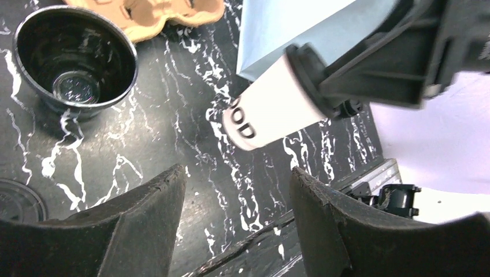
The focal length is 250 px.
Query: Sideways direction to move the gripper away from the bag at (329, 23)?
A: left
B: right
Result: A
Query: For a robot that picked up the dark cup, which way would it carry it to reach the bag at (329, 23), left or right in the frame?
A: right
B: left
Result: A
